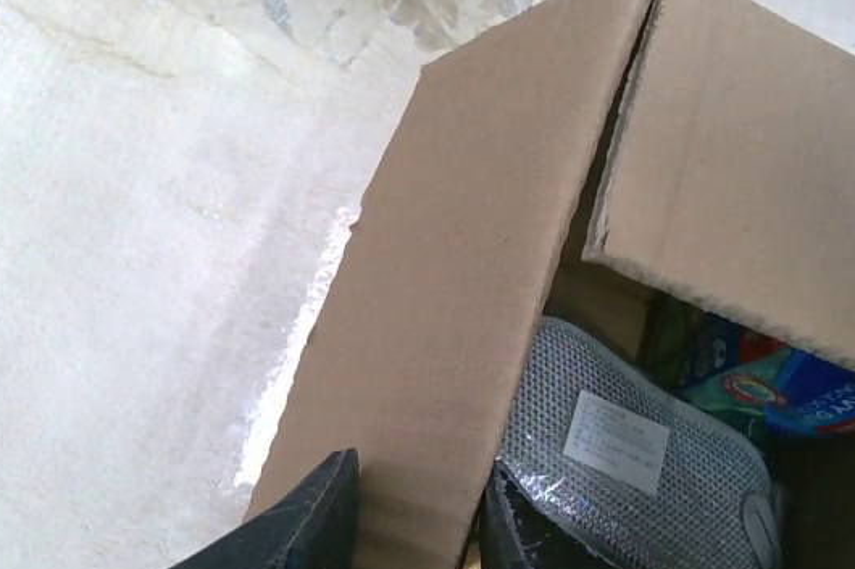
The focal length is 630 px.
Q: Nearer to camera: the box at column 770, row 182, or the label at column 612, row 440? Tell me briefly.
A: That's the box.
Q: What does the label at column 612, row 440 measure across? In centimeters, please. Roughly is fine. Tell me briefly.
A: 3 cm, roughly.
